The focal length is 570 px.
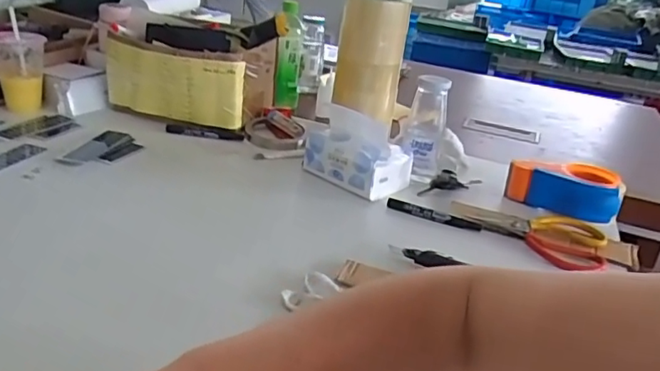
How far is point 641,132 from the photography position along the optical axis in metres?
1.330

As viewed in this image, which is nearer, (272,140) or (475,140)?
(272,140)

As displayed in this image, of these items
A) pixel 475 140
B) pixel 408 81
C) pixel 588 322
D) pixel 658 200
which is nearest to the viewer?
pixel 588 322

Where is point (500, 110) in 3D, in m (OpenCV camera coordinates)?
(0.400, -0.175, 1.333)

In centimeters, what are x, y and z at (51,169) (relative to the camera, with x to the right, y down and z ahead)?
(-37.9, -2.2, 77.3)

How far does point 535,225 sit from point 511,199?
0.373 ft

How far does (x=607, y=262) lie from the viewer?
2.350ft

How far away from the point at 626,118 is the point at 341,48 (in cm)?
83.4

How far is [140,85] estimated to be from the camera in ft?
3.092

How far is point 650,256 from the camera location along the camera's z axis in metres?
1.011

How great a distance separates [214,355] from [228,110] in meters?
0.676

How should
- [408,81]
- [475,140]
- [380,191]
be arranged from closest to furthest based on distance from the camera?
[380,191]
[475,140]
[408,81]

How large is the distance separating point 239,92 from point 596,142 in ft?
2.532

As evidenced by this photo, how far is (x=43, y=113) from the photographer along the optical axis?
38.25 inches

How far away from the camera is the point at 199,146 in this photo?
923 millimetres

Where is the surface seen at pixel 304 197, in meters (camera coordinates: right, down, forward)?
(-0.036, 0.017, 0.811)

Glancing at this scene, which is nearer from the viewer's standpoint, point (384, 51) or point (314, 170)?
point (314, 170)

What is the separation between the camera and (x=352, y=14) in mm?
938

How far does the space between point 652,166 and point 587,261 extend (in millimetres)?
521

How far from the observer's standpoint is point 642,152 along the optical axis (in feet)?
3.954

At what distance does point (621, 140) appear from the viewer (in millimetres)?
1272

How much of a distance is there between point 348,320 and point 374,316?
0.018 metres

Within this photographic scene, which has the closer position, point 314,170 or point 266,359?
point 266,359
